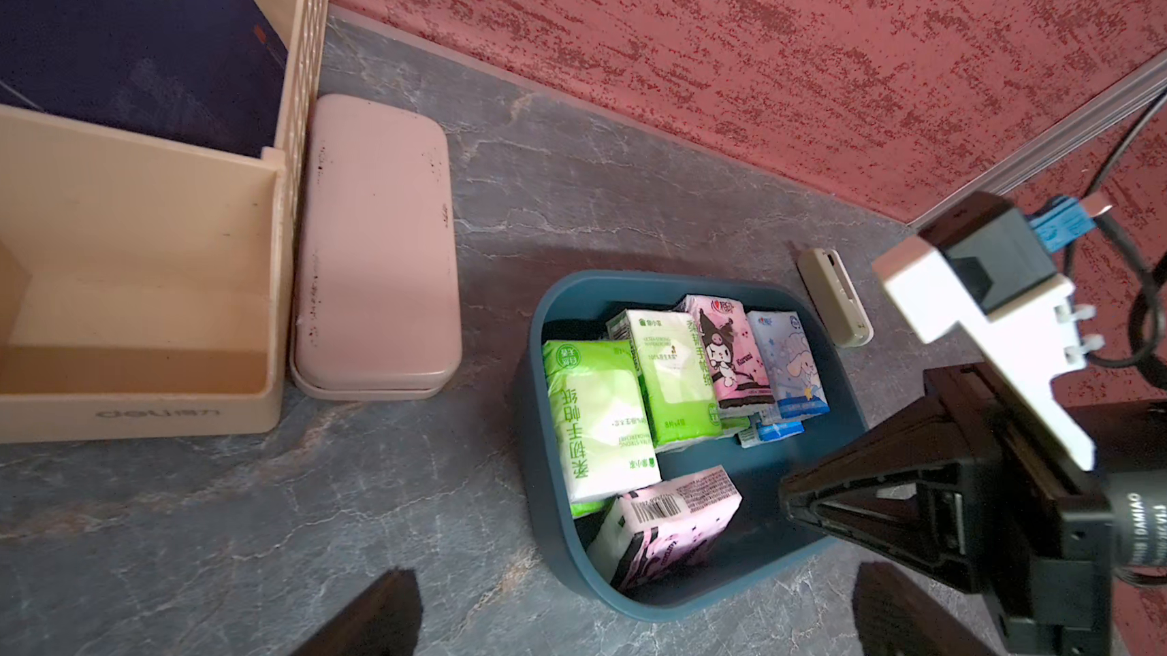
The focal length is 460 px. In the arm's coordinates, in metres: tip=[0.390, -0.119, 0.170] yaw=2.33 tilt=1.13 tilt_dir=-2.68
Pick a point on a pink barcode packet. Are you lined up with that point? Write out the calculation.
Pink barcode packet: at (666, 521)
Spot straight below the gripper: (456, 620)
Offset right in the image ≈ 0.076 m
Offset up in the image ≈ 0.038 m
Image right, in the arm's axes = (cos(yaw), sin(yaw)) = (cos(2.33), sin(2.33)) = (-0.688, 0.725)
Image up, in the arm's axes = (-sin(yaw), cos(yaw)) = (-0.725, -0.688)
Move = offset right × image right + offset up × image up = 0.076 × (-0.688, 0.725) + 0.038 × (-0.725, -0.688) = (-0.080, 0.029) m
Goal = tip + move = (0.390, -0.119) + (-0.080, 0.029) = (0.310, -0.090) m
Length of the move = √((-0.080)² + 0.029²) = 0.085 m
Lined up (within 0.02 m)? 0.085 ≥ 0.02, so no
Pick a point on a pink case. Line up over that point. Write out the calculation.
Pink case: at (375, 249)
Spot straight below the gripper: (456, 620)
Offset right in the image ≈ -0.077 m
Offset up in the image ≈ 0.149 m
Image right, in the arm's axes = (cos(yaw), sin(yaw)) = (cos(2.33), sin(2.33)) = (-0.688, 0.725)
Image up, in the arm's axes = (-sin(yaw), cos(yaw)) = (-0.725, -0.688)
Move = offset right × image right + offset up × image up = -0.077 × (-0.688, 0.725) + 0.149 × (-0.725, -0.688) = (-0.055, -0.158) m
Goal = tip + move = (0.390, -0.119) + (-0.055, -0.158) = (0.335, -0.277) m
Length of the move = √((-0.055)² + (-0.158)²) = 0.167 m
Already lined up (within 0.02 m)? 0.167 ≥ 0.02, so no
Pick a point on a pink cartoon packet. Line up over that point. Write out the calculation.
Pink cartoon packet: at (726, 354)
Spot straight below the gripper: (456, 620)
Offset right in the image ≈ 0.123 m
Offset up in the image ≈ 0.135 m
Image right, in the arm's axes = (cos(yaw), sin(yaw)) = (cos(2.33), sin(2.33)) = (-0.688, 0.725)
Image up, in the arm's axes = (-sin(yaw), cos(yaw)) = (-0.725, -0.688)
Move = offset right × image right + offset up × image up = 0.123 × (-0.688, 0.725) + 0.135 × (-0.725, -0.688) = (-0.182, -0.004) m
Goal = tip + move = (0.390, -0.119) + (-0.182, -0.004) = (0.208, -0.123) m
Length of the move = √((-0.182)² + (-0.004)²) = 0.182 m
Already lined up (within 0.02 m)? 0.182 ≥ 0.02, so no
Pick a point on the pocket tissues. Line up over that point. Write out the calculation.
Pocket tissues: at (673, 377)
Spot straight below the gripper: (456, 620)
Offset right in the image ≈ 0.081 m
Offset up in the image ≈ 0.110 m
Image right, in the arm's axes = (cos(yaw), sin(yaw)) = (cos(2.33), sin(2.33)) = (-0.688, 0.725)
Image up, in the arm's axes = (-sin(yaw), cos(yaw)) = (-0.725, -0.688)
Move = offset right × image right + offset up × image up = 0.081 × (-0.688, 0.725) + 0.110 × (-0.725, -0.688) = (-0.135, -0.017) m
Goal = tip + move = (0.390, -0.119) + (-0.135, -0.017) = (0.255, -0.136) m
Length of the move = √((-0.135)² + (-0.017)²) = 0.136 m
Already lined up (within 0.02 m)? 0.136 ≥ 0.02, so no
